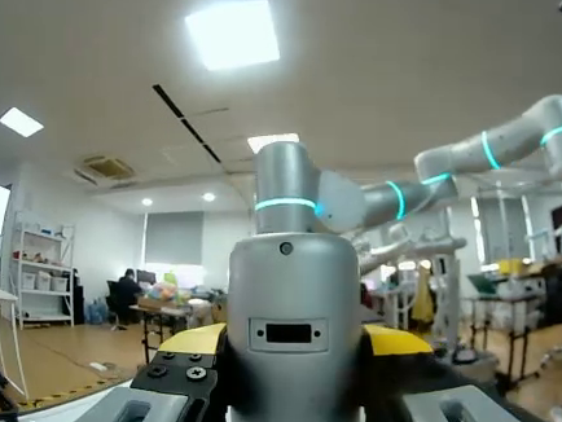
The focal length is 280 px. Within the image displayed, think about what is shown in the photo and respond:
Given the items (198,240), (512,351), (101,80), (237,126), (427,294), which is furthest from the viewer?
(198,240)

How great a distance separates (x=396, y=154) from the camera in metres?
3.552

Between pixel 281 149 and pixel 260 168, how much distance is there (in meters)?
0.048

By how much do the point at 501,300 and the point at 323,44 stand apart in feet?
7.673

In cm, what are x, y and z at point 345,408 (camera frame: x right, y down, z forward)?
(2.0, 6.6, 7.2)

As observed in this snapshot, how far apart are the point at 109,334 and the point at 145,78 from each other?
3.675m

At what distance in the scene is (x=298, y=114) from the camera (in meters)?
2.772

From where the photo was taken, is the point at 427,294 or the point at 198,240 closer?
the point at 427,294

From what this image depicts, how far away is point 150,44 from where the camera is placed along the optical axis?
1.695m

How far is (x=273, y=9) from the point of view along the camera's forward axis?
1.513 m

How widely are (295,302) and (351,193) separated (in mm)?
415

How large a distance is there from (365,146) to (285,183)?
3.263m

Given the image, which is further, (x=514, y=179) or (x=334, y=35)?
(x=514, y=179)

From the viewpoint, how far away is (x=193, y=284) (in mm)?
4813

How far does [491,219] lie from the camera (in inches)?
155.90

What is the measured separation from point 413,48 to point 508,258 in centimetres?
374.7

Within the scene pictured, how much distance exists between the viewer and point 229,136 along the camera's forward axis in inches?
124.36

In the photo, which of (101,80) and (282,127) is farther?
(282,127)

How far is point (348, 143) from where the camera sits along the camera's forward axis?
3.327m

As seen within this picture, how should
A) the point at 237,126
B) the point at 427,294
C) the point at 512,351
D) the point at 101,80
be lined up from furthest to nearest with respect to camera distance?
the point at 427,294 > the point at 237,126 > the point at 101,80 > the point at 512,351

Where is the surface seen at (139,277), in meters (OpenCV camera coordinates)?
(-2.813, 1.306, 4.803)

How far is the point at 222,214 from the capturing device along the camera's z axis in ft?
16.967

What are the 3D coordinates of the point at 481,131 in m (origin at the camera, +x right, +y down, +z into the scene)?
(2.544, -1.032, 2.730)
